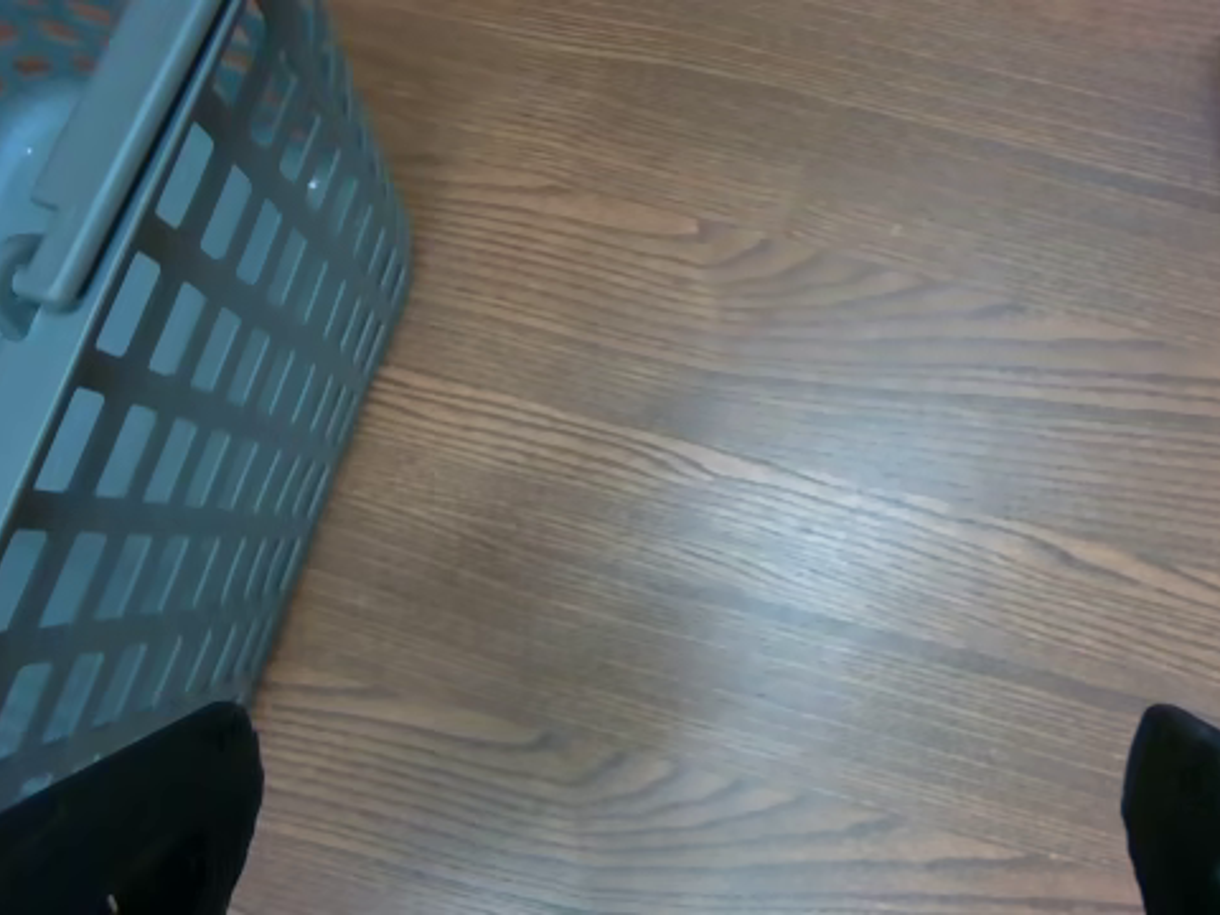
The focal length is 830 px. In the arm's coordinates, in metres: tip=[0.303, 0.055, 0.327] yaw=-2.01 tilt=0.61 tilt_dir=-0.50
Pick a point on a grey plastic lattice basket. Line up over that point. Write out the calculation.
Grey plastic lattice basket: at (138, 219)
Where the gripper would land: (649, 624)
Offset right in the picture ≈ -0.122 m
Offset up in the picture ≈ 0.101 m
Picture right, in the arm's axes = (cos(yaw), sin(yaw)) = (cos(-2.01), sin(-2.01)) = (-0.425, -0.905)
Picture up, in the arm's axes = (-sin(yaw), cos(yaw)) = (0.905, -0.425)
Move = offset right · picture right + offset up · picture up = -0.122 · (-0.425, -0.905) + 0.101 · (0.905, -0.425) = (0.143, 0.067) m
New position = tip + move = (0.303, 0.055) + (0.143, 0.067) = (0.446, 0.122) m
Distance to move = √(0.143² + 0.067²) = 0.158 m
Lined up before moving (within 0.02 m)? 0.158 ≥ 0.02, so no
